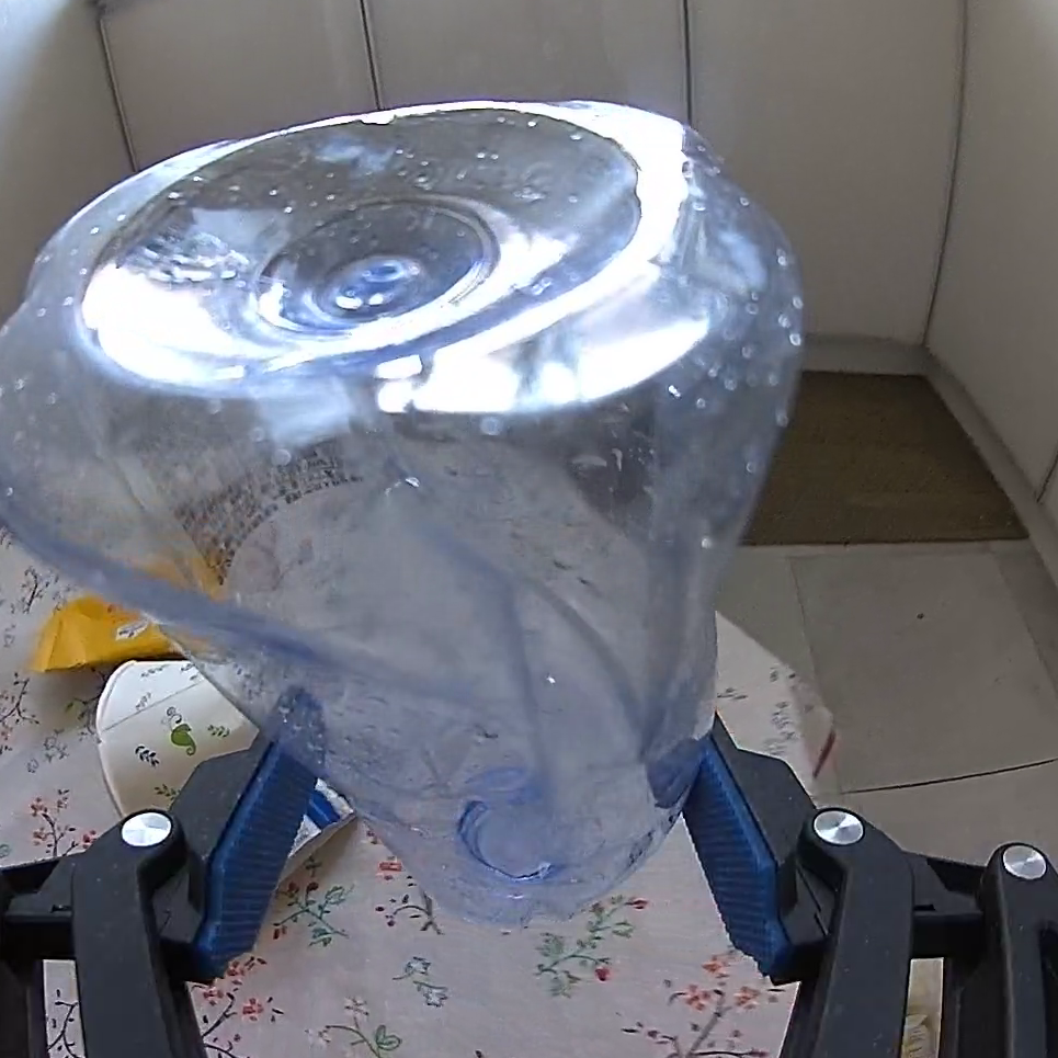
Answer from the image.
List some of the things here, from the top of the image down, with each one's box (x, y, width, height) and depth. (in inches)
brown floor mat: [743, 372, 283, 173], 32.4 in
yellow plastic packet: [31, 596, 150, 76], 13.8 in

